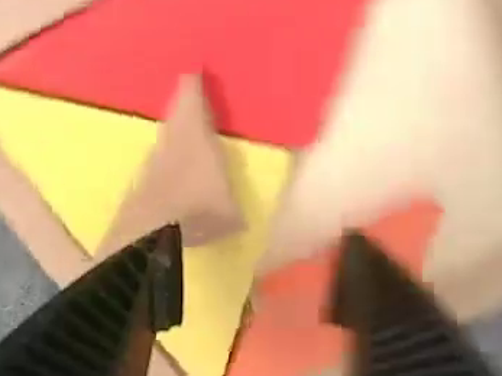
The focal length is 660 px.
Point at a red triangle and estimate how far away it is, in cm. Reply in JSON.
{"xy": [256, 12], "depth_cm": 13.0}
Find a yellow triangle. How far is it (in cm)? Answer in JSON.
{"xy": [83, 154], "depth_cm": 13.6}
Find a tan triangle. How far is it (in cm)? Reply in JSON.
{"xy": [183, 187], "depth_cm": 13.9}
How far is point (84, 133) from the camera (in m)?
0.135
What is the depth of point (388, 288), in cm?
10.9
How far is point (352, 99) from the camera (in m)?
0.148
